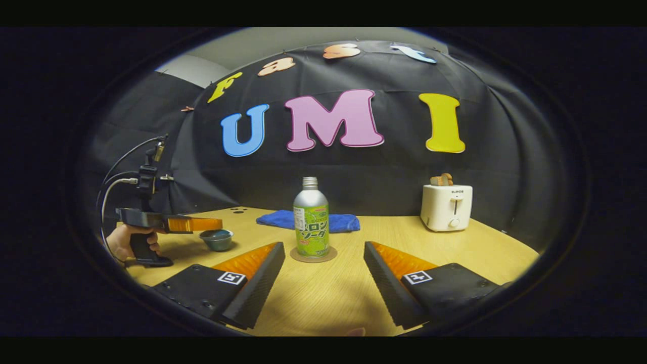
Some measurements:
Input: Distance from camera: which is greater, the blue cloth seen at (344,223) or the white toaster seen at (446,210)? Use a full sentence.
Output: Seen from the camera, of the blue cloth seen at (344,223) and the white toaster seen at (446,210) the further one is the blue cloth.
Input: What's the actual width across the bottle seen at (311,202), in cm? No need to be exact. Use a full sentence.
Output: The bottle seen at (311,202) measures 6 cm across.
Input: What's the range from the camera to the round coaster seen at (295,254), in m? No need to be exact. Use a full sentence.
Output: Along the camera's viewing axis, the round coaster seen at (295,254) is 0.32 m out.
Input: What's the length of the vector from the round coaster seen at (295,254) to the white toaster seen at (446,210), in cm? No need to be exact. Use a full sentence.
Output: Taking depth into account, the round coaster seen at (295,254) and the white toaster seen at (446,210) are 41 cm apart.
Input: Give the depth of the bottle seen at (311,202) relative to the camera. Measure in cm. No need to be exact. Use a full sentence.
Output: The camera sees the bottle seen at (311,202) at a depth of 28 cm.
